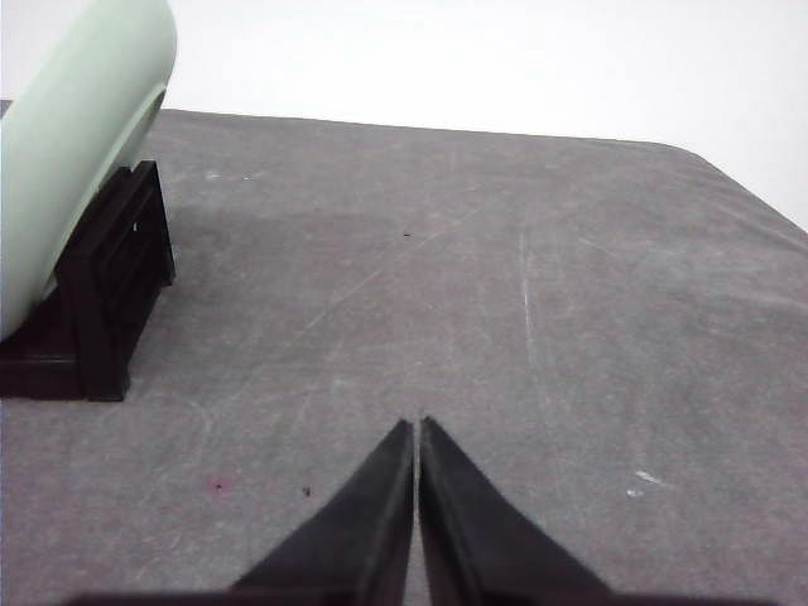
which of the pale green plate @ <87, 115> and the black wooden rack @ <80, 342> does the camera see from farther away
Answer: The black wooden rack.
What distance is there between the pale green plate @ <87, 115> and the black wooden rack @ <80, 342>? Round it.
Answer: 4 in.
